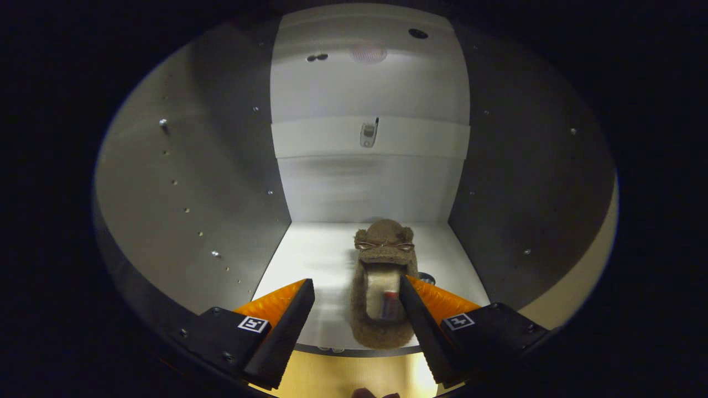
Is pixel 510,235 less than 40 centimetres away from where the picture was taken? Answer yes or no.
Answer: yes
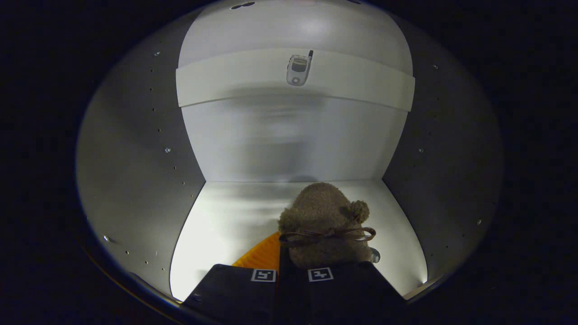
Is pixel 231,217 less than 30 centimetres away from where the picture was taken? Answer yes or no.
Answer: yes
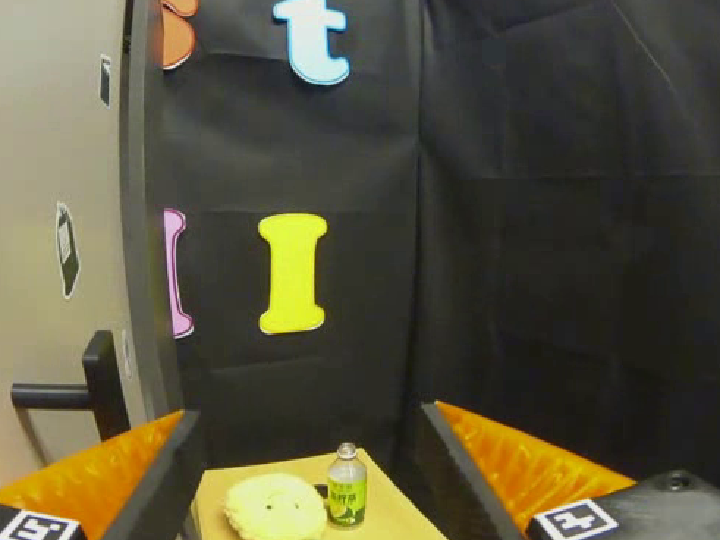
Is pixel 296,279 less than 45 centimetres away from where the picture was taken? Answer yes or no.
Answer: no
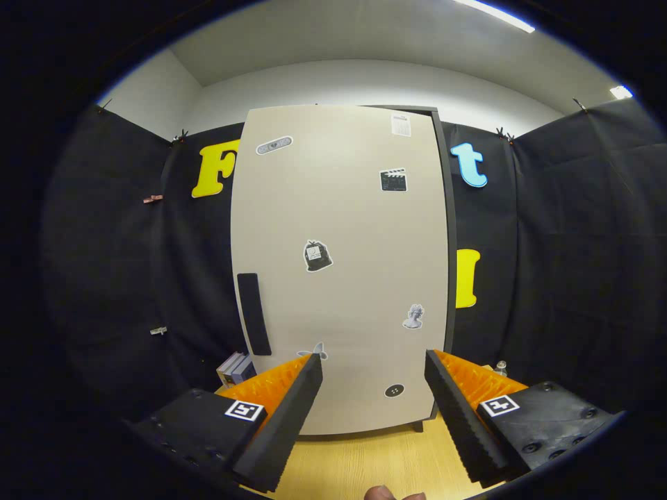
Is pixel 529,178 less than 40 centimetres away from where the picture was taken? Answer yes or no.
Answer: no
